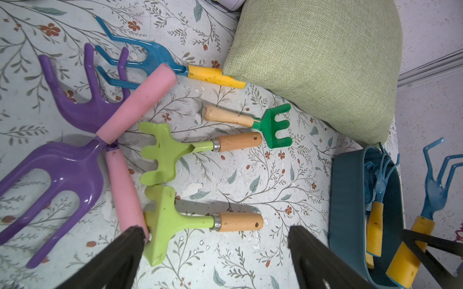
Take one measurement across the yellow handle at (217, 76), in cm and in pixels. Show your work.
Actual size ≈ 9.2 cm
Opposite edges: (188, 70), (246, 82)
Apparent size = √((246 - 188)² + (82 - 70)²) = 59 px
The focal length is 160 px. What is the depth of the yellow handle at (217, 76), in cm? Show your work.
Distance from the camera = focal length · actual size / apparent size = 160 · 9.2 / 59 = 24.9 cm
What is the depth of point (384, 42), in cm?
27.2
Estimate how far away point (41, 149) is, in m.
0.150
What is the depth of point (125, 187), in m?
0.174
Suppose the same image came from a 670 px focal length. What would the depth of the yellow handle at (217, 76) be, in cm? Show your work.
Distance from the camera = focal length · actual size / apparent size = 670 · 9.2 / 59 = 104.5 cm
